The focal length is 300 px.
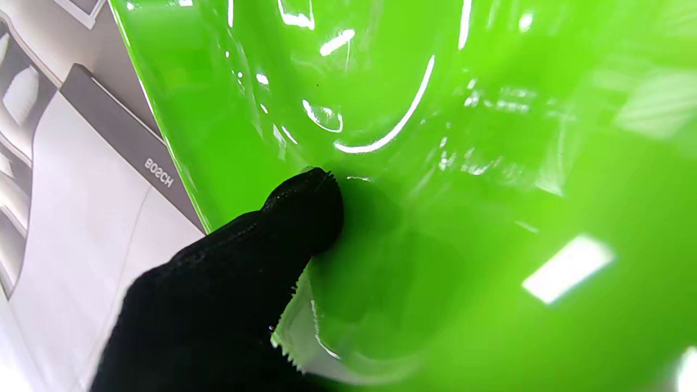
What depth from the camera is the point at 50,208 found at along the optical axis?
455 millimetres

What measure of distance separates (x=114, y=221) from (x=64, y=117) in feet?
0.580

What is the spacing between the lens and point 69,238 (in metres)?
0.442

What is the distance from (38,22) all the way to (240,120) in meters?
0.627

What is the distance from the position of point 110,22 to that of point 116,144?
0.181m

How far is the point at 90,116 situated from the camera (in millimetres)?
402

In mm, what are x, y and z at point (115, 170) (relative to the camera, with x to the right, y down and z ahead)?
(-292, -49, 383)

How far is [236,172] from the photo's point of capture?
13.1 cm

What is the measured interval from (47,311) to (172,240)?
34.8cm

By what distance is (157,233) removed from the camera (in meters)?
0.361

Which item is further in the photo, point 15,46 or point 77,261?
point 15,46

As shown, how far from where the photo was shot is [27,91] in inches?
18.03

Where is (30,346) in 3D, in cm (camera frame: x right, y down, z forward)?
(-54.0, 24.1, 50.7)

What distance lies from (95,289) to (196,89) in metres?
0.451

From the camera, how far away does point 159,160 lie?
0.359m

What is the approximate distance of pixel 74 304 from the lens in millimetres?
454

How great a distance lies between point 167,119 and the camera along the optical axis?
127 mm

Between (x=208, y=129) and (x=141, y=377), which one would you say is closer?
(x=141, y=377)

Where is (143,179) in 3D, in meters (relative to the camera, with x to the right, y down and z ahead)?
(-0.242, -0.035, 0.365)

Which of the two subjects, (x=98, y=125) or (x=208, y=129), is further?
(x=98, y=125)

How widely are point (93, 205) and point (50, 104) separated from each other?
176 millimetres

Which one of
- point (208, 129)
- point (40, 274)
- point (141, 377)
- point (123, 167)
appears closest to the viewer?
point (141, 377)

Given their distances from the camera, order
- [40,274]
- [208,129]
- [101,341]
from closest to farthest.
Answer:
[208,129]
[101,341]
[40,274]
